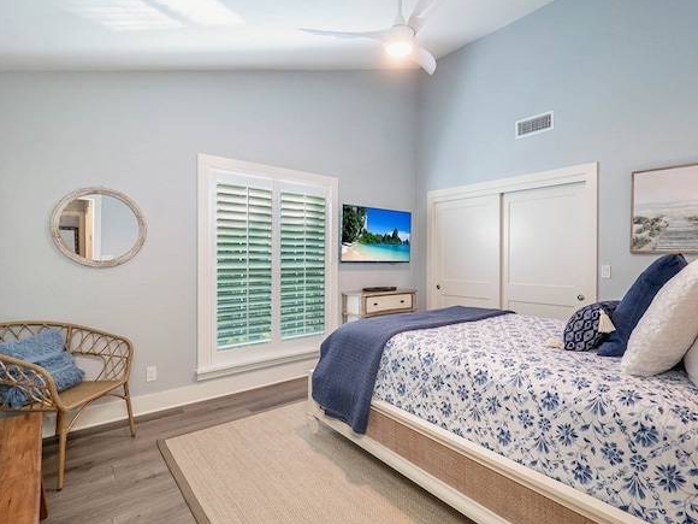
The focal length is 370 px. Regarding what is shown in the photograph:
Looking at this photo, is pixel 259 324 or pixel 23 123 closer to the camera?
pixel 23 123

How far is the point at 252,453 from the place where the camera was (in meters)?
2.35

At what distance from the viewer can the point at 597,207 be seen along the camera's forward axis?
318cm

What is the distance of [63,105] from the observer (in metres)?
2.65

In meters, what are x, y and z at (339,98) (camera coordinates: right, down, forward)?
(-0.09, -1.82, 4.13)

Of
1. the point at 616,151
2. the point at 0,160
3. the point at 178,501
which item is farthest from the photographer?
the point at 616,151

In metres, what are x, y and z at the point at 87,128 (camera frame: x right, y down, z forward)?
(-1.88, -0.96, 2.73)

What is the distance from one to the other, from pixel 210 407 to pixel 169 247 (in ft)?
4.49

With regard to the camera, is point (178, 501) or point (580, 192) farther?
point (580, 192)

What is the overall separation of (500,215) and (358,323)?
2.40 metres

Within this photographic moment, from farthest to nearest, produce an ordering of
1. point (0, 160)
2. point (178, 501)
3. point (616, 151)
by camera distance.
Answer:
point (616, 151)
point (0, 160)
point (178, 501)

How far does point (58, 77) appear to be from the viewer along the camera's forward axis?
2631 millimetres

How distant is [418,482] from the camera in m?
1.83

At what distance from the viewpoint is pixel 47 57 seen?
7.81ft

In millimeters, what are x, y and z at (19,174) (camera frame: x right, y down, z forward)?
(-2163, -577, 2513)

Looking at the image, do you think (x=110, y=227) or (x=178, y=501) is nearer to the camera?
(x=178, y=501)

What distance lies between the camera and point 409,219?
4.73 meters

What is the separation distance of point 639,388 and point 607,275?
2278mm

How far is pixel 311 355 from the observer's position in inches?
156

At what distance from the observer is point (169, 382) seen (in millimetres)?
3103

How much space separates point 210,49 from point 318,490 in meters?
3.06

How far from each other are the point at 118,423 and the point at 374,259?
286 centimetres

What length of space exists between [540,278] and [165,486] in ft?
11.5
